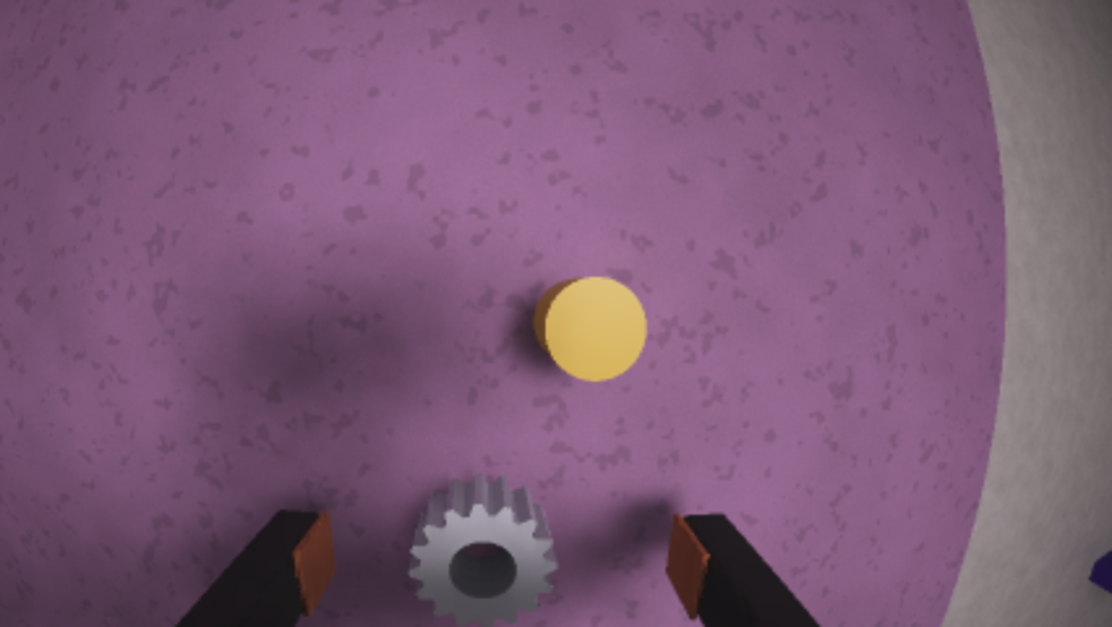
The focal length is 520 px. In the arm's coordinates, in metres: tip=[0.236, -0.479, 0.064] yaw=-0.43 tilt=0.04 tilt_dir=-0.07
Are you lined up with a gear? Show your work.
Gear: at (476, 576)
Spot straight below the gripper: (498, 520)
Gap right in the picture ≈ -0.006 m
Gap up in the picture ≈ -0.011 m
Picture right, in the arm's axes = (cos(yaw), sin(yaw)) = (cos(-0.43), sin(-0.43)) = (0.909, -0.417)
Picture up, in the arm's axes = (-sin(yaw), cos(yaw)) = (0.417, 0.909)
Move = gap right × picture right + gap up × picture up = -0.006 × (0.909, -0.417) + (-0.011) × (0.417, 0.909) = (-0.010, -0.007) m
Goal = tip + move = (0.236, -0.479) + (-0.010, -0.007) = (0.226, -0.486) m
Length of the move = √((-0.010)² + (-0.007)²) = 0.012 m
Lined up (within 0.02 m)? 0.012 < 0.02, so yes
